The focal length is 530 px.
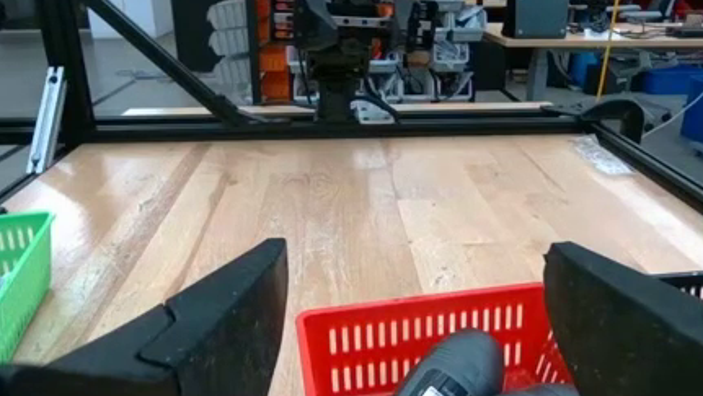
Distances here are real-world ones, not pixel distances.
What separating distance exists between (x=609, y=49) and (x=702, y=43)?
0.46 m

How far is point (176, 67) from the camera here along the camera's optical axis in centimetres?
69.2

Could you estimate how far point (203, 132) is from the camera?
72.7cm

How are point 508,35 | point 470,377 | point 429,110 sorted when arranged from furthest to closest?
point 508,35 > point 429,110 > point 470,377

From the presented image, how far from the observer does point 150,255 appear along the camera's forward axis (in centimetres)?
45.5

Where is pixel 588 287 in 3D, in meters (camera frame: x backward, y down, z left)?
(-0.086, 0.015, -0.039)

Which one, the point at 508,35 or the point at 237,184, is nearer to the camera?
the point at 237,184

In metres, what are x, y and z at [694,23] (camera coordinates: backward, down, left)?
(-2.425, -0.837, -1.644)

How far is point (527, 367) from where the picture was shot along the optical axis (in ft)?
1.03

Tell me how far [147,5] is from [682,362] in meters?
5.24

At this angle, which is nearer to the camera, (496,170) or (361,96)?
(496,170)

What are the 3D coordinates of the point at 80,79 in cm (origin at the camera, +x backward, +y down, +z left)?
(-69.5, -15.9, 36.0)

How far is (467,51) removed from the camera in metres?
2.28

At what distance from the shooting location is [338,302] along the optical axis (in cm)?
39.2

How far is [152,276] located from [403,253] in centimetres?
20.6

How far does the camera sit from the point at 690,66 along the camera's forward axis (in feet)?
11.55

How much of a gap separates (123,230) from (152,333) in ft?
1.54

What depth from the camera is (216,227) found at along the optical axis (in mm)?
500

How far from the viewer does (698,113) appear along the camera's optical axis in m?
3.02

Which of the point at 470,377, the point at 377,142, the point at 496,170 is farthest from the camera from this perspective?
the point at 377,142

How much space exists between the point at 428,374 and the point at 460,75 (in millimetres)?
2215

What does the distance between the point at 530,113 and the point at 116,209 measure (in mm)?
585
